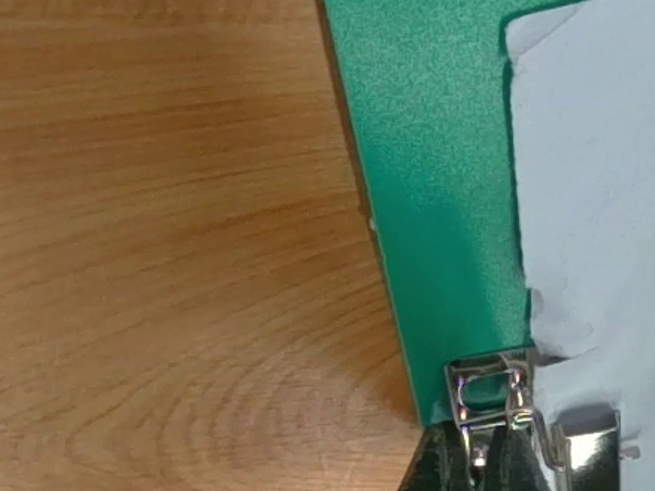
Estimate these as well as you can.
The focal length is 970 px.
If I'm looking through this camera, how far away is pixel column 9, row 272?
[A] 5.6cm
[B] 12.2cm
B

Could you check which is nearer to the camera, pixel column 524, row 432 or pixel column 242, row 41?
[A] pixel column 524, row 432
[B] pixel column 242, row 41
B

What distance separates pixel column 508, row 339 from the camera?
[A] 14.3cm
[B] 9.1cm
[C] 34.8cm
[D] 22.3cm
A

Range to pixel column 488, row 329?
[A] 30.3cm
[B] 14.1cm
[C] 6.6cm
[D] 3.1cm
B

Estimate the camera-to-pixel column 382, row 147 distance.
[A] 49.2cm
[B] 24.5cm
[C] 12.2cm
C

